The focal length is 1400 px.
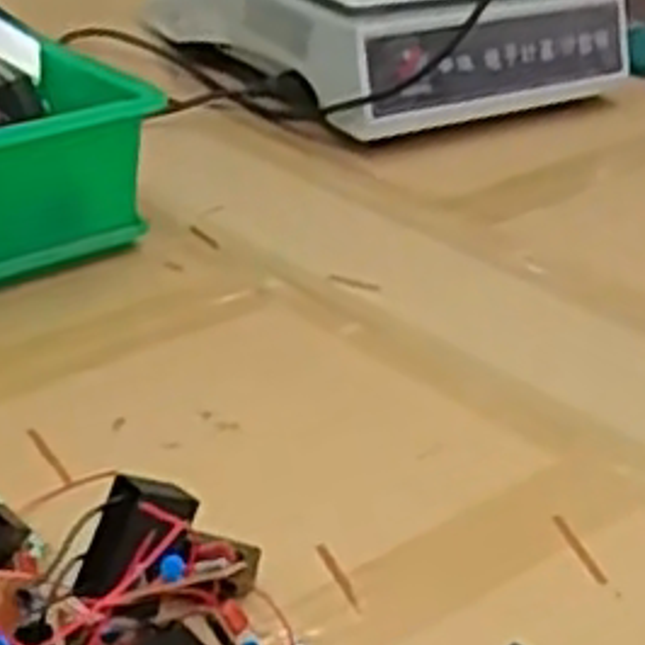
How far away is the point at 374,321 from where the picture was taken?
0.785m

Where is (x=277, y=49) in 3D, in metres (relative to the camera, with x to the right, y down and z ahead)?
(-0.034, -0.204, 1.069)

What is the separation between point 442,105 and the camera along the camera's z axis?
1.043m

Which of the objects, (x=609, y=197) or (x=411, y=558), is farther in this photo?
(x=609, y=197)

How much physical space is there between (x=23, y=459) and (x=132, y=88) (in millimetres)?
264

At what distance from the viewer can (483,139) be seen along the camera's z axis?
3.463 feet

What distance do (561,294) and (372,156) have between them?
22.7cm

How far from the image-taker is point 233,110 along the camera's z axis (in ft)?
3.400

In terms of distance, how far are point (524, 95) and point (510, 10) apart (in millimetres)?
64

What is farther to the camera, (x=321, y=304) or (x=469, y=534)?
(x=321, y=304)

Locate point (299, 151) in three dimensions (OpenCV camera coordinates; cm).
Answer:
(-1.7, -12.1, 100.5)

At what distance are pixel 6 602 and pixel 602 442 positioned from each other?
1.162 ft

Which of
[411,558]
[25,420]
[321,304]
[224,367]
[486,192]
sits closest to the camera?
[411,558]

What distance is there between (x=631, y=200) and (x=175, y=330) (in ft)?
1.314

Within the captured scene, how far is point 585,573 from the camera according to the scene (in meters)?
0.591

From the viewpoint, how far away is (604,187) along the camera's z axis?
3.313 ft

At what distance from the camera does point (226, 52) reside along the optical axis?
1094 mm

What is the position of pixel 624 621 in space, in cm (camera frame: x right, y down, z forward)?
(12.3, 12.2, 56.6)

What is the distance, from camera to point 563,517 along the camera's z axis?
621 mm

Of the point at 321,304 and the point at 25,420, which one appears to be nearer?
the point at 25,420

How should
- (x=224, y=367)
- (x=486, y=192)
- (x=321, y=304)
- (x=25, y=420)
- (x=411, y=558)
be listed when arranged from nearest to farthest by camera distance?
(x=411, y=558) < (x=25, y=420) < (x=224, y=367) < (x=321, y=304) < (x=486, y=192)

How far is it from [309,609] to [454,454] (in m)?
0.142

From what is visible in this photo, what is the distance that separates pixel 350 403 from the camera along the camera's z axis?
68.9 centimetres
